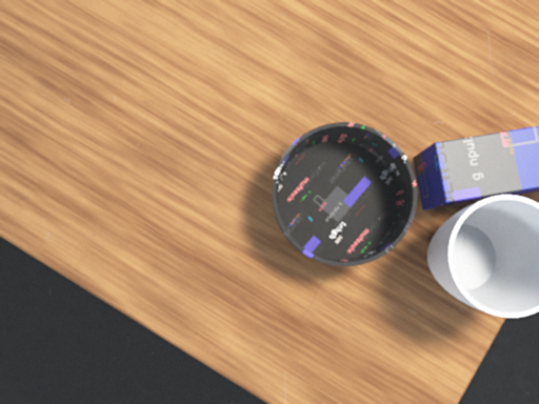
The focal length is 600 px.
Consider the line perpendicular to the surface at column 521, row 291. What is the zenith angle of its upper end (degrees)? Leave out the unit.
84
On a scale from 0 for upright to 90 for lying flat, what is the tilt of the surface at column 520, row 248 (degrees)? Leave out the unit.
9
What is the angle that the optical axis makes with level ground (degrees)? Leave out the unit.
84
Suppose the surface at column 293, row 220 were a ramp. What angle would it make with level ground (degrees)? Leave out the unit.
0
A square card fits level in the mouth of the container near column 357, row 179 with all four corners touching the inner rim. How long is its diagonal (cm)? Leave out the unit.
9
